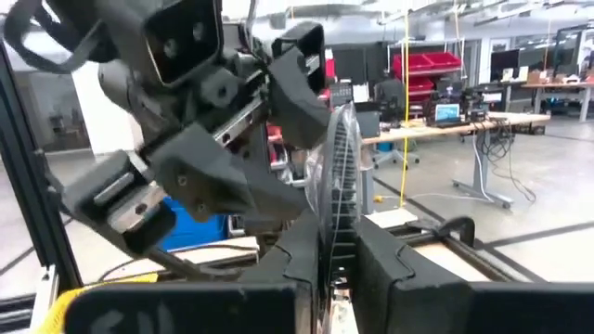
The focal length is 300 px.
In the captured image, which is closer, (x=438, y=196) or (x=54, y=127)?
(x=438, y=196)

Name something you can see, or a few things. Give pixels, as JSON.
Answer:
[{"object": "clear packet", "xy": [342, 167]}]

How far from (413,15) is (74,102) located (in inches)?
226.19

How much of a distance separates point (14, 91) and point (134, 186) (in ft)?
1.454

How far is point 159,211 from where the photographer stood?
170 mm

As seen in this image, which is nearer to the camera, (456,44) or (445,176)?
(445,176)

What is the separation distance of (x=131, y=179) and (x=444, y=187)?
3605mm

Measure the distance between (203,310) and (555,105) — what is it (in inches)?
279.51

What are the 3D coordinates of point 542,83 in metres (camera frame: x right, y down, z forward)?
(4.117, -1.443, 4.998)

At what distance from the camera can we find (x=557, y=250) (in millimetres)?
2074

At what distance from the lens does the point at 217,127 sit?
0.592ft

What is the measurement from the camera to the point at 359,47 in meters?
5.075

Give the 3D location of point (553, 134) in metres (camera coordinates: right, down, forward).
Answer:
(4.246, -0.571, 4.928)

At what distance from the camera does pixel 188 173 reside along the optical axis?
149 mm

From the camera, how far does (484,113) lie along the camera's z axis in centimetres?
258.2

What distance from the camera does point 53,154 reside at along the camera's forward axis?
15.022ft

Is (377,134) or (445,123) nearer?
(377,134)

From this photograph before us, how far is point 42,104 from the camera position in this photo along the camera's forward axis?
444.4cm
